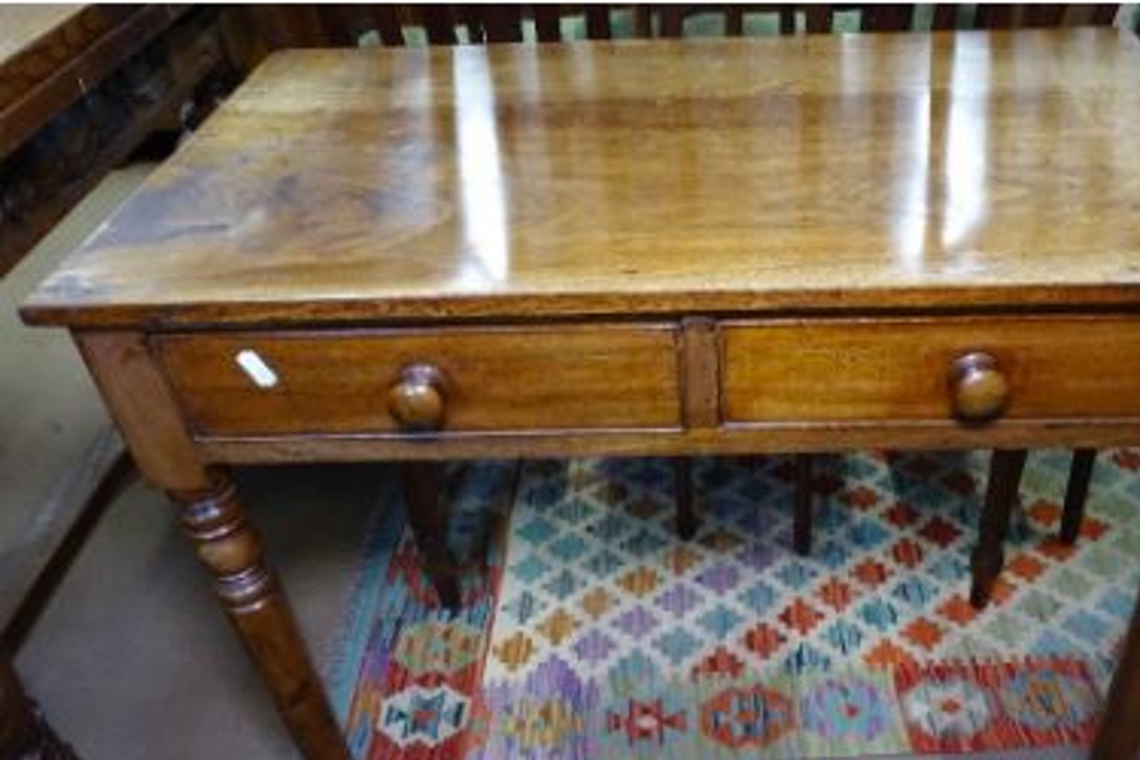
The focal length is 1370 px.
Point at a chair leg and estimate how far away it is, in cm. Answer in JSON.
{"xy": [995, 521], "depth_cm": 149.9}
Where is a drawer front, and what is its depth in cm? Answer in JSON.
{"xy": [430, 363], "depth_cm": 92.4}
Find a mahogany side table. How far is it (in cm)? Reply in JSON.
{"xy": [709, 296], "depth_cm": 88.0}
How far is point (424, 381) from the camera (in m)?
0.923
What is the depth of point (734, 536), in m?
1.723
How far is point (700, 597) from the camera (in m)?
1.632
